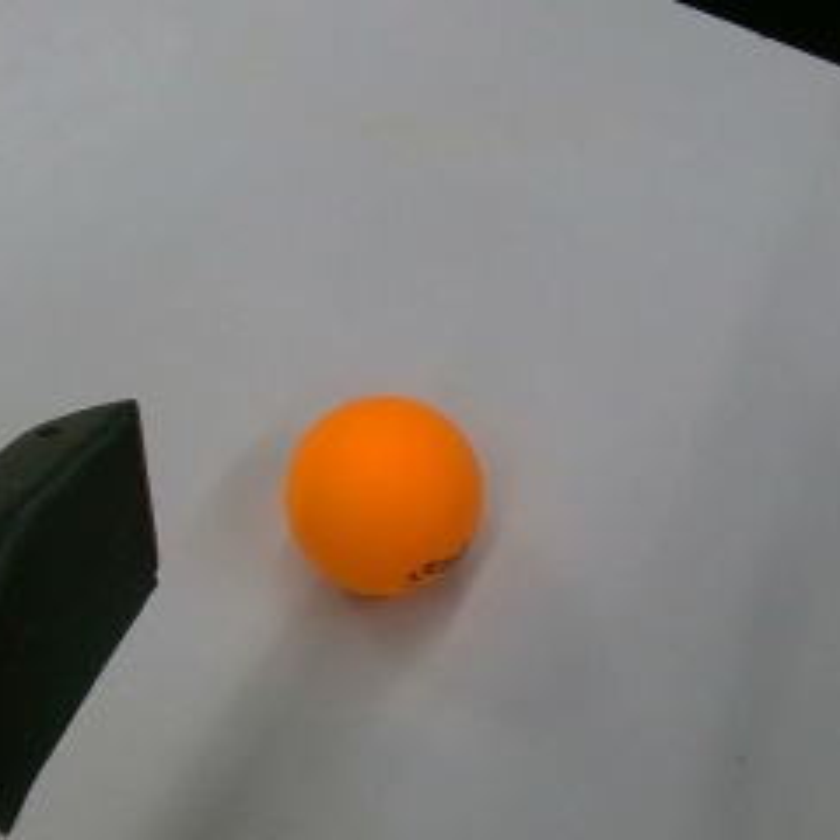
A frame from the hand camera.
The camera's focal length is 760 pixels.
From where this photo was taken, how far away is the ball, in cm?
approx. 13.9 cm
Compared to 8 cm, is the ball wider?
no
